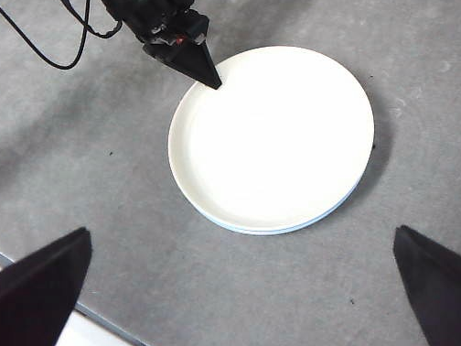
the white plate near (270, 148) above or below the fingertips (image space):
above
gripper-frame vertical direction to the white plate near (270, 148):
down
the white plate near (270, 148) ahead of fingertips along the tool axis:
29.5 centimeters
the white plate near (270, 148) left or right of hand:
right
